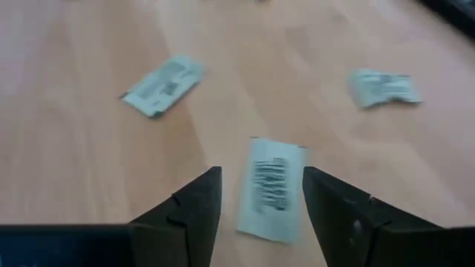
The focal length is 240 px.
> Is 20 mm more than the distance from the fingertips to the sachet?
no
